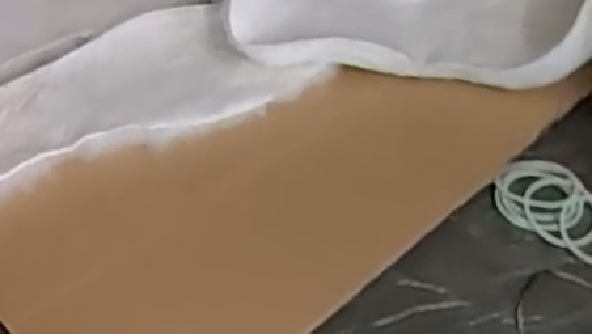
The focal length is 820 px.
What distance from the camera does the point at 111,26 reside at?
1.641 feet

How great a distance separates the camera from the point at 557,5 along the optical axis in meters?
0.544

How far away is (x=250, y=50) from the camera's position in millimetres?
478

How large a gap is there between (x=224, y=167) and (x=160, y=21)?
101 millimetres

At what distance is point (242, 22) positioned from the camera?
0.485m

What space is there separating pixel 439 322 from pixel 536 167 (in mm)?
122

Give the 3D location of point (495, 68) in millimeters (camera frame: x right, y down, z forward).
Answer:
(113, -57, 491)

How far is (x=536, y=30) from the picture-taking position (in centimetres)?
53.5

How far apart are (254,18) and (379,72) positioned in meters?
0.081

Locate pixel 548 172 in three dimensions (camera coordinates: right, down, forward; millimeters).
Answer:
(138, 3, 477)

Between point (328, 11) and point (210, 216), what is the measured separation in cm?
14.6

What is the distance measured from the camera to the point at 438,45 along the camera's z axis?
527mm

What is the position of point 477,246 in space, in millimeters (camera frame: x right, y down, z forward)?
(93, 41, 441)

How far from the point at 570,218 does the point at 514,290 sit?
0.057 meters

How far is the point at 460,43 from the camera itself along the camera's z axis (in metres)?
0.525

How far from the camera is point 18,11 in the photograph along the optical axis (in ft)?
1.707

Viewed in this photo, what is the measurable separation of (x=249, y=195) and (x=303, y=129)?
0.168 ft

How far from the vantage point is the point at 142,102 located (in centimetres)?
46.0

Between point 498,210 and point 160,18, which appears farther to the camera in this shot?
point 160,18
